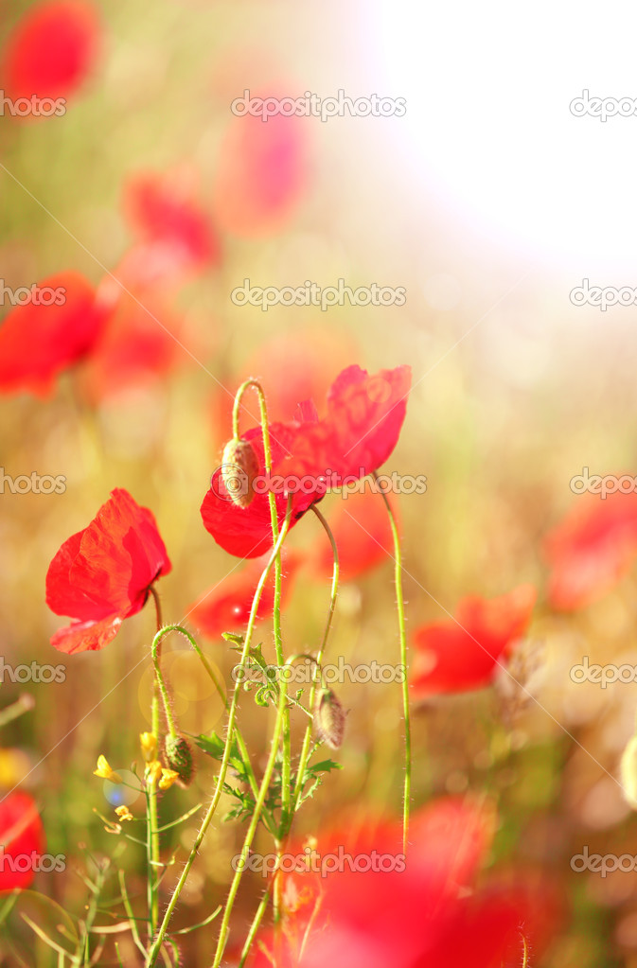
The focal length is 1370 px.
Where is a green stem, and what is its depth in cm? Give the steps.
Position in the image: (402, 661)
Edges: (377, 475), (406, 853)
Span in pixels = sqrt((406 - 377)^2 + (853 - 475)^2) = 379 px
Physical span: about 10.1 cm
Distance = focal length * physical span / span in pixels = 1370 * 10.1 / 379 = 36.5 cm
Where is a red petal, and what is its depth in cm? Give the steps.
Position in the image: (109, 563)
Edges: (64, 614), (150, 511)
Span in pixels = sqrt((150 - 64)^2 + (614 - 511)^2) = 134 px
Physical span: about 3.9 cm
Distance = focal length * physical span / span in pixels = 1370 * 3.9 / 134 = 39.9 cm
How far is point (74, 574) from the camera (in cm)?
39.4
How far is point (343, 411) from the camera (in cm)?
37.6
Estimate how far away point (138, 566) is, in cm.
39.6
